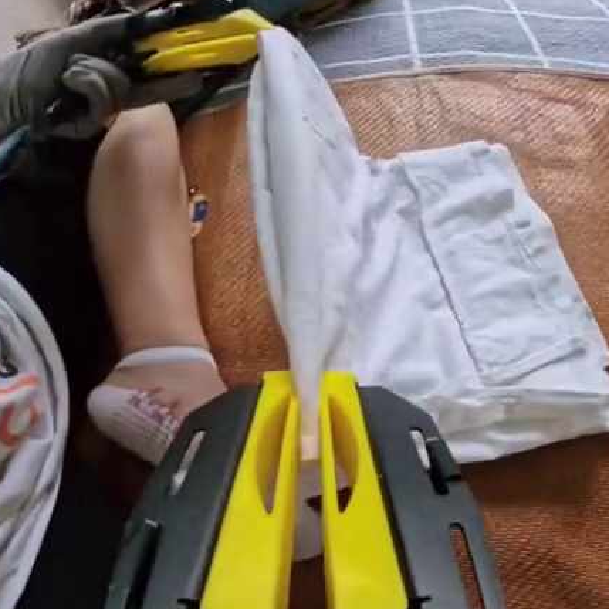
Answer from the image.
> I'd like the distance from the camera to pixel (x=569, y=588). Give it in mm.
265 mm
> Give the depth of pixel (x=227, y=142) relative to the camera. Give it in mm.
675 mm
> In terms of depth, which comes first from the camera: pixel (x=504, y=554) or pixel (x=418, y=121)?
Pixel (x=504, y=554)
> Which is nearer to us in this shot, pixel (x=135, y=239) or pixel (x=552, y=514)?
Pixel (x=552, y=514)
> I'm wondering how far pixel (x=569, y=588) is from pixel (x=418, y=121). Give it in mm.
647 mm
